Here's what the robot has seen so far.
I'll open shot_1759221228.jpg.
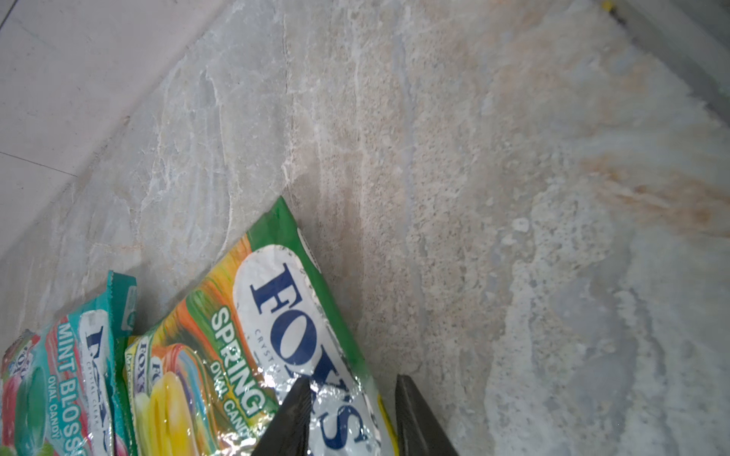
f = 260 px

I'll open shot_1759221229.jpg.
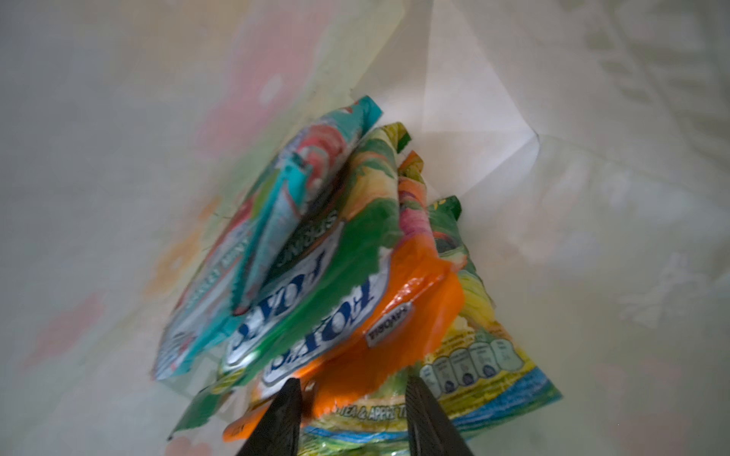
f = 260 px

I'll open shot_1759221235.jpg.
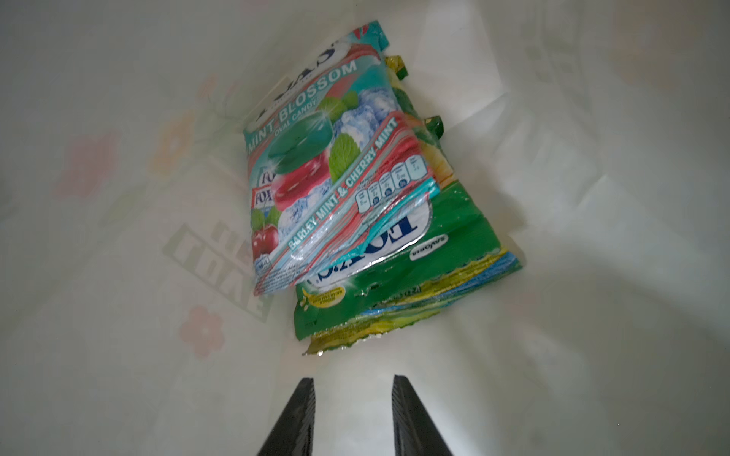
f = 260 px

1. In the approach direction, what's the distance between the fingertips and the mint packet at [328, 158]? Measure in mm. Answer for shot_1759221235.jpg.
117
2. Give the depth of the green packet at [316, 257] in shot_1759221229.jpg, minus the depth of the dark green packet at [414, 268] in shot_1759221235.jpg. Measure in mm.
-44
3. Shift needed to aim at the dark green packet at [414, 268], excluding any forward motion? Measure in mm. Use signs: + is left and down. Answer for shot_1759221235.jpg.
(-40, -6)
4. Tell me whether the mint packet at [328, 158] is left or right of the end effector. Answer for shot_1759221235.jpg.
left
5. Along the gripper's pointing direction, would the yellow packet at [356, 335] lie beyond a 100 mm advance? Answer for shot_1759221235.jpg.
no
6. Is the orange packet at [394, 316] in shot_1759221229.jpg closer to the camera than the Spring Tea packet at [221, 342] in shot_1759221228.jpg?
yes
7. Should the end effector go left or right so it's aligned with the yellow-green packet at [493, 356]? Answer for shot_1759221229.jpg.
right
